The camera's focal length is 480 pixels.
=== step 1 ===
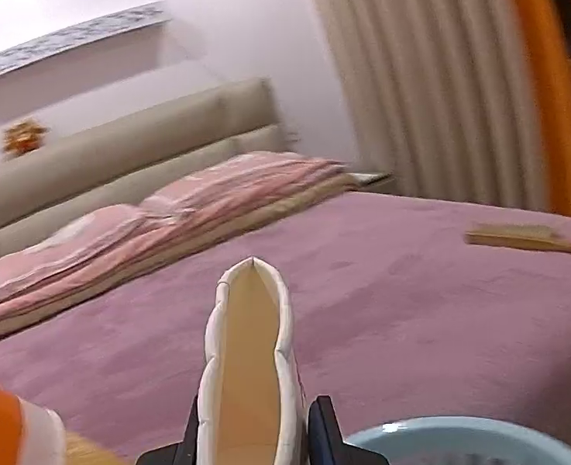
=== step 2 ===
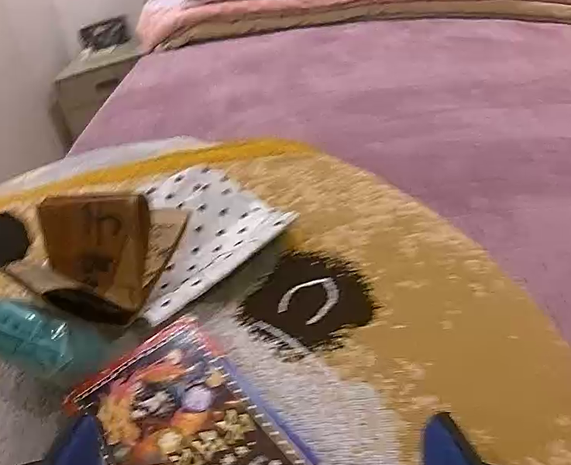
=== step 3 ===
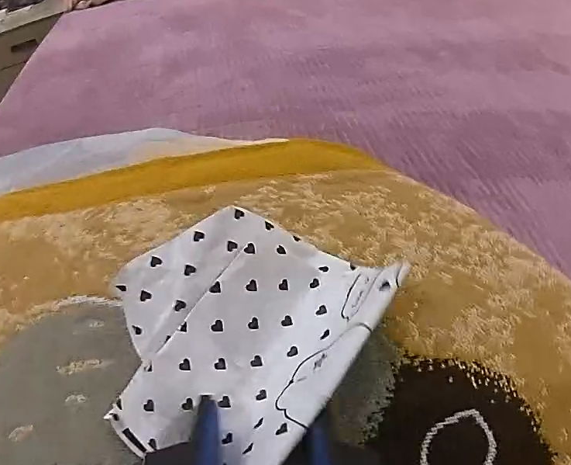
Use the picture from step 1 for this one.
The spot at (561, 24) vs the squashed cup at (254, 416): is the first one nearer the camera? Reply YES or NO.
NO
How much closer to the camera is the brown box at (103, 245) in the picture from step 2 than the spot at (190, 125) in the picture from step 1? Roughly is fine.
2.1 m
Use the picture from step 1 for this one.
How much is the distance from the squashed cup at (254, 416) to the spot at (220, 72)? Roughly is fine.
~2.6 m
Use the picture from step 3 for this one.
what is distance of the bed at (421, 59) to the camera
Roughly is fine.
~0.7 m
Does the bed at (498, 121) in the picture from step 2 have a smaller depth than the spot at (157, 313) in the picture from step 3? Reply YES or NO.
NO
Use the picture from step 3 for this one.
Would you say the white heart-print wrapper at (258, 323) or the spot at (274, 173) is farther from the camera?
The spot at (274, 173)
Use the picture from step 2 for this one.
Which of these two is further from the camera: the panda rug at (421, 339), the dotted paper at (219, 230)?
The dotted paper
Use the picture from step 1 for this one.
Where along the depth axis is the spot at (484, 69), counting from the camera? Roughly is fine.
~1.7 m
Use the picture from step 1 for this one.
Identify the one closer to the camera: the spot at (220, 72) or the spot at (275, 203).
The spot at (275, 203)
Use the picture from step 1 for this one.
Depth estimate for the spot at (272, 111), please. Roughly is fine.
~2.5 m
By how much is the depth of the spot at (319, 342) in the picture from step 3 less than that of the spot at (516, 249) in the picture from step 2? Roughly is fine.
0.3 m
